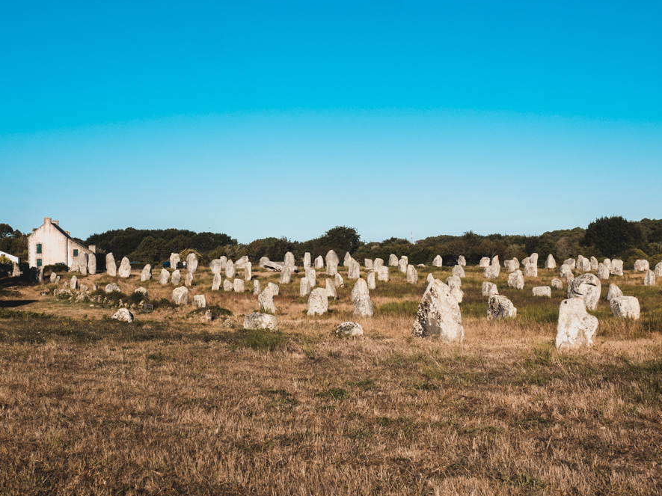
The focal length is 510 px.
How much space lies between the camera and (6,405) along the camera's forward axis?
22.8ft

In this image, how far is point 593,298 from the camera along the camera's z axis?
65.2 feet

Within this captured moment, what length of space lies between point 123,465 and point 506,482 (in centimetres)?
366

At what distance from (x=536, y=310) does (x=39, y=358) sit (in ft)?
50.7

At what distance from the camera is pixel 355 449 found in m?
5.54

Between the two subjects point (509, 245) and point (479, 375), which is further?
point (509, 245)

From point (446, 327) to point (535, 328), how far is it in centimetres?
309

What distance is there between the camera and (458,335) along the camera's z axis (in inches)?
546

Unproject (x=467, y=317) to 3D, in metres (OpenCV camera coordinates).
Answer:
(4.88, 2.49, 18.30)

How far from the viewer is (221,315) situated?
68.2ft

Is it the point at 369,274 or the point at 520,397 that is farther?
the point at 369,274

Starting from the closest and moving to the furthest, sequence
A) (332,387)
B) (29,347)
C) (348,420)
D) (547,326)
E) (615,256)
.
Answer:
(348,420), (332,387), (29,347), (547,326), (615,256)

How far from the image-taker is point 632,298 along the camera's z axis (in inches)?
683

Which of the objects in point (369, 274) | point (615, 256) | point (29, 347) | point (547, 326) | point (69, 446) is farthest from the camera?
point (615, 256)

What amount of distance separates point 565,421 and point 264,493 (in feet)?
13.4

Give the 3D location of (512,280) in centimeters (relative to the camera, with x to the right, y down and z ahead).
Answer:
(1075, 192, 3046)

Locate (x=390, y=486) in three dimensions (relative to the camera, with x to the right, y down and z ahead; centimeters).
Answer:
(54, 217, 462)

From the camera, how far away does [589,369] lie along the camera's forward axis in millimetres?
9433

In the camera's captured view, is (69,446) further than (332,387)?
No

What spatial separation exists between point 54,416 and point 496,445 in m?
5.41

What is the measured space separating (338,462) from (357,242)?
63.7 metres

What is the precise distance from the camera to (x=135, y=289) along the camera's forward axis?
96.2 ft

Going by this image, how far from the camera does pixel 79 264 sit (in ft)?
165
